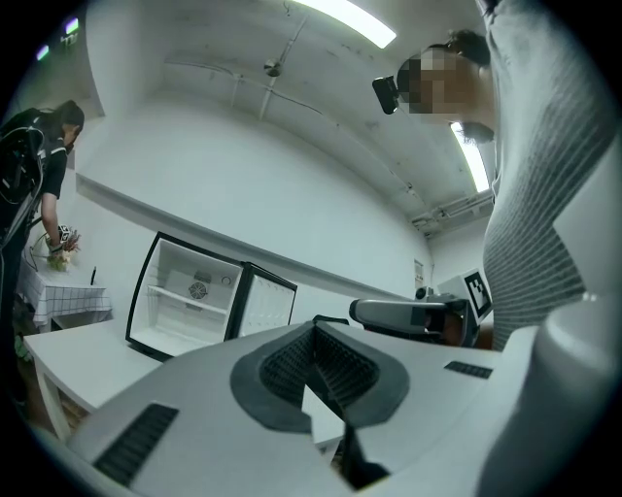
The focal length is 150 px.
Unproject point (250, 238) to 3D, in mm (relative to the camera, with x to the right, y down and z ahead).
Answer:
(-498, -86, 1139)

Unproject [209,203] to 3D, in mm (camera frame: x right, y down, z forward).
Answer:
(-832, -372, 1030)

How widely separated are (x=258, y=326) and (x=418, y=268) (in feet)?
9.536

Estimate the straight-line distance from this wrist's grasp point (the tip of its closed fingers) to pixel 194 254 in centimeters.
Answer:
64.6

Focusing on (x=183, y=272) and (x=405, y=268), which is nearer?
(x=183, y=272)

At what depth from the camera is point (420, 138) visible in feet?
4.769

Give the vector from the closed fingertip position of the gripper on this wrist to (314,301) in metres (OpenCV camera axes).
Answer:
(0.017, 0.446, 1.237)

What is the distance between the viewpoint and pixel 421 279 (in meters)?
2.407

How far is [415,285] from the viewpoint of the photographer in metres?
2.231

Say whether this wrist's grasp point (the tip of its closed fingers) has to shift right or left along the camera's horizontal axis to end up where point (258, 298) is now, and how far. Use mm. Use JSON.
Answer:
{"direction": "left", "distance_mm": 235}

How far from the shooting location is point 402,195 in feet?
7.199

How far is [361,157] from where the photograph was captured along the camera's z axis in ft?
6.015

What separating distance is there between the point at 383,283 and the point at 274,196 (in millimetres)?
1668

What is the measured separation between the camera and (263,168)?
1338mm

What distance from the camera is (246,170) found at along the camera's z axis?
124.4cm

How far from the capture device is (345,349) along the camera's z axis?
0.074 metres

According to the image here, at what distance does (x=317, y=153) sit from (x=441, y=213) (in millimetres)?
2270

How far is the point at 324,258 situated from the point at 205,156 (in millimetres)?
1518

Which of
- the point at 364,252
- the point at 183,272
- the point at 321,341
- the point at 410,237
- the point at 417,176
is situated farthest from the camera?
the point at 410,237

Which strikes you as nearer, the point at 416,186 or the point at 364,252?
the point at 364,252

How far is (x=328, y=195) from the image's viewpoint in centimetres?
166.5

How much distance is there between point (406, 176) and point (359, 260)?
1.669 metres

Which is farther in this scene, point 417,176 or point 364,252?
point 417,176

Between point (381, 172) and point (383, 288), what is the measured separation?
1697 mm

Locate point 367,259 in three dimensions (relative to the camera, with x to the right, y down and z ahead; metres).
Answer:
(0.687, 0.132, 1.734)

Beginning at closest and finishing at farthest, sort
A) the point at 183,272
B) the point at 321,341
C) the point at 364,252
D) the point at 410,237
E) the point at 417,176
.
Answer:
the point at 321,341 < the point at 183,272 < the point at 364,252 < the point at 417,176 < the point at 410,237

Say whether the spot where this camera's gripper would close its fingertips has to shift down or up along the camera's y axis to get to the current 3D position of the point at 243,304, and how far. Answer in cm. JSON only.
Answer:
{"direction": "down", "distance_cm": 15.5}
